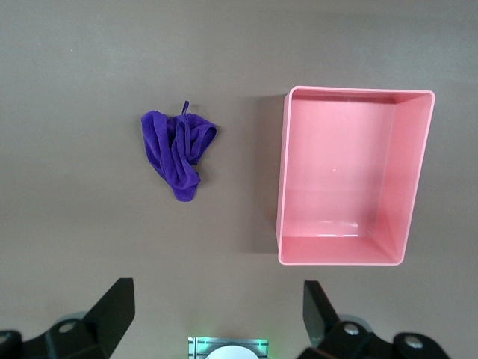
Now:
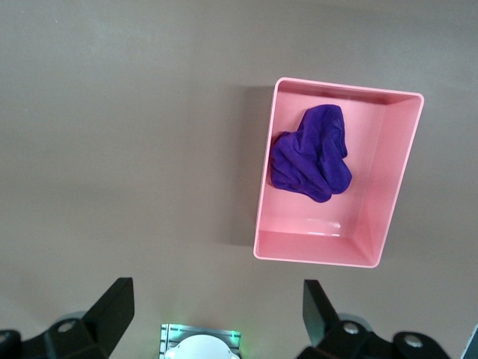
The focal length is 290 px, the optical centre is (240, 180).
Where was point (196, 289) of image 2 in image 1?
[220, 299]
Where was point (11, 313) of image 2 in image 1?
hidden
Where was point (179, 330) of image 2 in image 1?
[206, 343]
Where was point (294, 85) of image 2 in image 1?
[307, 92]
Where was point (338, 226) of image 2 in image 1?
[357, 226]
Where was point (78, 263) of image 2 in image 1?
[103, 283]
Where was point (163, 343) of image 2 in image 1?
[192, 357]
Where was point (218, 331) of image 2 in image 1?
[245, 341]
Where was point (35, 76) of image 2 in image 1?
[53, 104]
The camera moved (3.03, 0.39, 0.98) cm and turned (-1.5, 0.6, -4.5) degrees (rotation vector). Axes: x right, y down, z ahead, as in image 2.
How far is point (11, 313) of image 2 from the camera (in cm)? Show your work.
Match in image 1: hidden, so can't triangulate
Depth by eye ≈ 68.8 cm
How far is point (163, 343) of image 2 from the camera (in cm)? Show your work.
Match in image 1: (192, 357)
Lens distortion: small
With the camera's turn undone = (192, 357) rotated by (1.5, -0.6, 4.5) degrees = (176, 343)
Parallax in x = 176 − 163 = 13 px
Pixels from centre = 176 − 240 = -64 px
Depth = (focal length × move right − pixels from centre × move ahead) / parallax = (290 × 3.03 − (-64) × 0.98) / 13 = (878.7 − (-62.72)) / 13 = 941.42 / 13 = 72.4 cm
